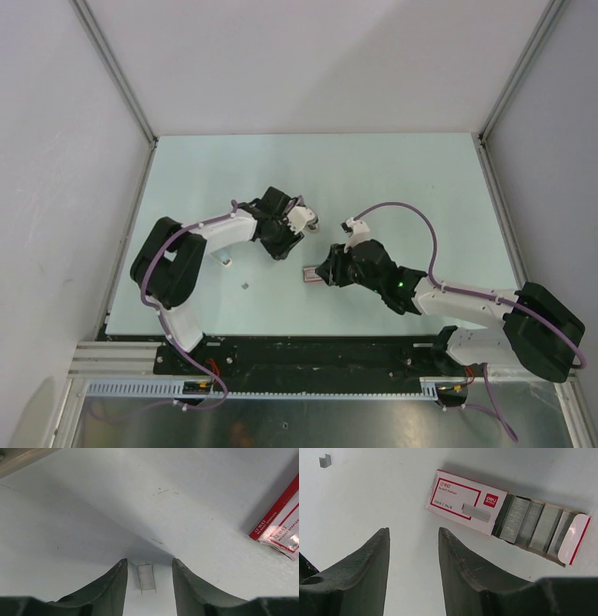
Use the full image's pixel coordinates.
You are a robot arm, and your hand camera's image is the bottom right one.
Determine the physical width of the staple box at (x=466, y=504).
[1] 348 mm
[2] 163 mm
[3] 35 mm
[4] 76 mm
[3] 35 mm

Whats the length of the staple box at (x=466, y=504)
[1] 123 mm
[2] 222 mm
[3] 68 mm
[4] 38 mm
[1] 123 mm

